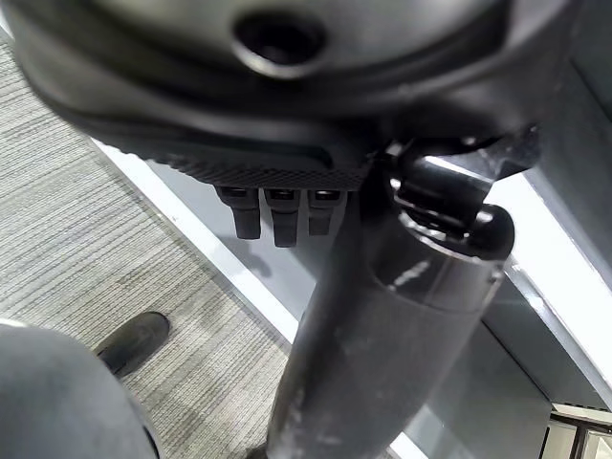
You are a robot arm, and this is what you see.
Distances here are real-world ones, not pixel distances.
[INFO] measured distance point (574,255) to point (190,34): 191 millimeters
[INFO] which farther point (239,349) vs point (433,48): point (239,349)
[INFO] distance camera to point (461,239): 62 millimeters
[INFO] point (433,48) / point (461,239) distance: 36 millimeters
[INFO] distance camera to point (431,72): 46 millimeters
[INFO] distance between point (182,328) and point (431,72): 569 millimeters
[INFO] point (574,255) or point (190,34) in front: point (190,34)
